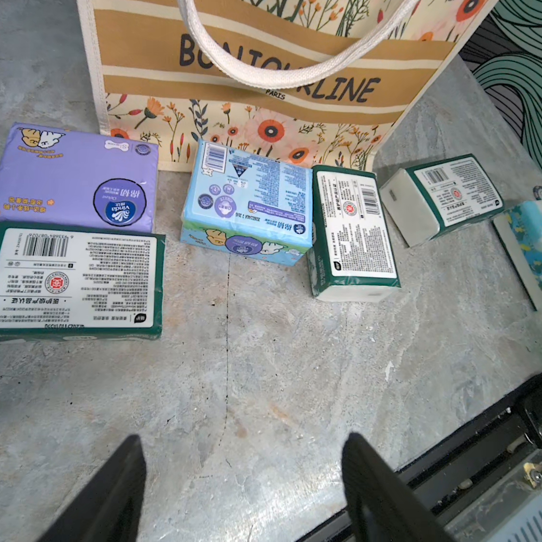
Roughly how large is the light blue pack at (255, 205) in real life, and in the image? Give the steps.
True size ≈ 12.9 cm
Opposite edges: (189, 190), (310, 218)
Size in the image = √((310 - 189)² + (218 - 190)²) = 124 px
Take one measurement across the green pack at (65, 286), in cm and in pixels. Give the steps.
True size ≈ 8.9 cm
Opposite edges: (64, 339), (67, 226)
Size in the image = √((67 - 64)² + (339 - 226)²) = 113 px
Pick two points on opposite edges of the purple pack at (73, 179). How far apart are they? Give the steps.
True size ≈ 9.1 cm
Opposite edges: (70, 225), (77, 131)
Size in the image = √((77 - 70)² + (225 - 131)²) = 94 px
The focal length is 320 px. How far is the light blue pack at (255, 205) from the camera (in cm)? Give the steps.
Distance from the camera = focal length × true size / size in the image = 320 × 12.9 / 124 = 33.3 cm
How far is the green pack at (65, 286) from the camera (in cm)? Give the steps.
Distance from the camera = focal length × true size / size in the image = 320 × 8.9 / 113 = 25.2 cm
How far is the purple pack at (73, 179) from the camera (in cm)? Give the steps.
Distance from the camera = focal length × true size / size in the image = 320 × 9.1 / 94 = 31.0 cm
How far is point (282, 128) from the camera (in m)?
0.379
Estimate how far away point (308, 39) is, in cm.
27.9
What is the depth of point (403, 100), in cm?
36.3
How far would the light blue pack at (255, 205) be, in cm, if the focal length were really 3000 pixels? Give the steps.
Distance from the camera = focal length × true size / size in the image = 3000 × 12.9 / 124 = 312.1 cm
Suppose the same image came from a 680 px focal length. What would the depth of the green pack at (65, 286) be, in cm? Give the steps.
Distance from the camera = focal length × true size / size in the image = 680 × 8.9 / 113 = 53.6 cm
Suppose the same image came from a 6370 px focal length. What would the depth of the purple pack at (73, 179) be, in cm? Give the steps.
Distance from the camera = focal length × true size / size in the image = 6370 × 9.1 / 94 = 616.7 cm
